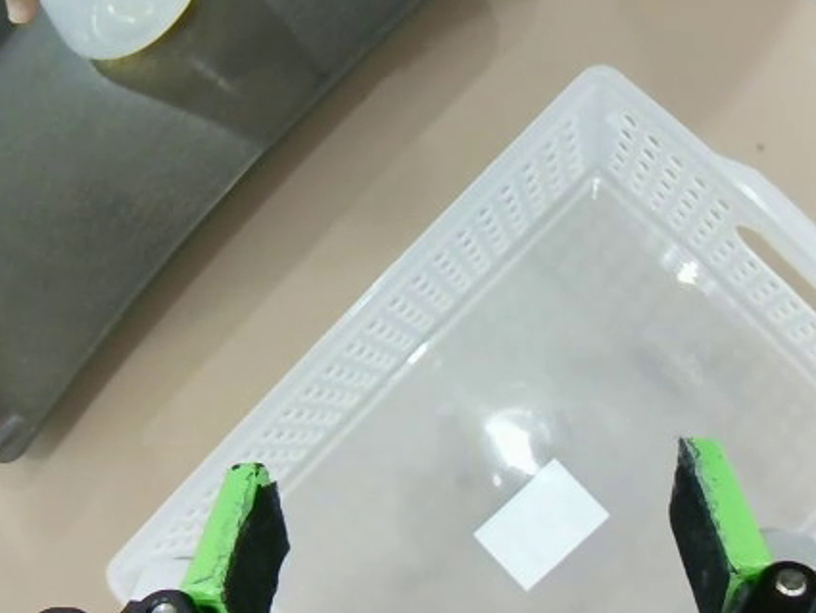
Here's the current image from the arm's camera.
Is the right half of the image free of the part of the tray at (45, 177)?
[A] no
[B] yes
[B] yes
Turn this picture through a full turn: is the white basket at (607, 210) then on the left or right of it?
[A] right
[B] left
[A] right
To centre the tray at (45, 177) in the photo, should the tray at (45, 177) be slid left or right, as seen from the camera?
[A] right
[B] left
[A] right
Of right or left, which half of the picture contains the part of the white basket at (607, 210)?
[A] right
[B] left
[A] right
